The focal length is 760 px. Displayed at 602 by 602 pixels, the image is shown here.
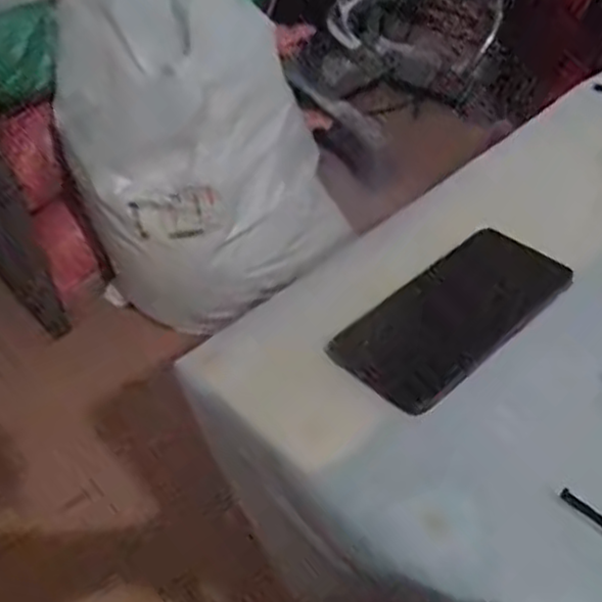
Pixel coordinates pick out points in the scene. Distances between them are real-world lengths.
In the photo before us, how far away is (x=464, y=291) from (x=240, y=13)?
76.5 cm

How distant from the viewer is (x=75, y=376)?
4.109 feet

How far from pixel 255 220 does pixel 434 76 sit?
64.3 centimetres

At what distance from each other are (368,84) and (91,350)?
75.9cm

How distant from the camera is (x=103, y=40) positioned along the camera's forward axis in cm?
97.1

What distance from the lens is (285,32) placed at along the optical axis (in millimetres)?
1382

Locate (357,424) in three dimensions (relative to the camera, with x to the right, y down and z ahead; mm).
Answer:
(33, 72, 444)

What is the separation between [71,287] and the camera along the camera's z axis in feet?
4.014

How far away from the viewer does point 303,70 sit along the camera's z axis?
146.5 cm

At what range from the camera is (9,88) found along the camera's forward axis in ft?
3.654

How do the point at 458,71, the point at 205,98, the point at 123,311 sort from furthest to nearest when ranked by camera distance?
the point at 458,71
the point at 123,311
the point at 205,98

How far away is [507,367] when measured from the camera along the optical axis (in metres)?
0.467

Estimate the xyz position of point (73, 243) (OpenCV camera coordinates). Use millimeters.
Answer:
(-347, -87, 1178)

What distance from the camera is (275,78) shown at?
112.8 cm

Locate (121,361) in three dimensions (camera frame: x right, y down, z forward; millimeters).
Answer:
(-295, 99, 1260)

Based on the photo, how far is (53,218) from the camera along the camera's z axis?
3.738 ft

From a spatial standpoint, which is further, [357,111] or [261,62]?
[357,111]

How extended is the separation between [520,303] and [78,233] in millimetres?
823

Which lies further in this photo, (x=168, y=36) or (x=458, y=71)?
(x=458, y=71)

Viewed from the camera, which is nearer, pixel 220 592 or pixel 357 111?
pixel 220 592

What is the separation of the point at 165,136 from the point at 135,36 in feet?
0.417

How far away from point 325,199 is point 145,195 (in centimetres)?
31.8

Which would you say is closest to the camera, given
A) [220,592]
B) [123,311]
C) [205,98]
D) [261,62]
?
[220,592]
